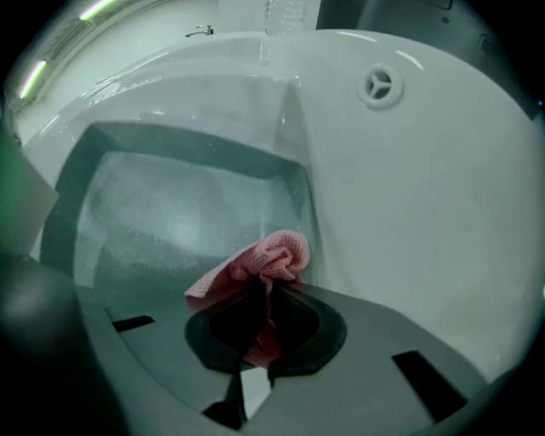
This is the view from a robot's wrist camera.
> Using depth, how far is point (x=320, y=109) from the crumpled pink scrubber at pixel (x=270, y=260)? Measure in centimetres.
About 12.6 centimetres.
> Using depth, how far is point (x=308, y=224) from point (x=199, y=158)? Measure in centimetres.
About 11.1 centimetres.
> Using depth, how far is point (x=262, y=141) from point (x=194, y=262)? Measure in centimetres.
About 14.3 centimetres.
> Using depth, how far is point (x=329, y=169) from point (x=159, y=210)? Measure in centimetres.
About 13.4 centimetres.
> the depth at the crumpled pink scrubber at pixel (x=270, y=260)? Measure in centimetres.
About 9.8 centimetres.
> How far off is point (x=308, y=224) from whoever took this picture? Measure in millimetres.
About 106 millimetres.
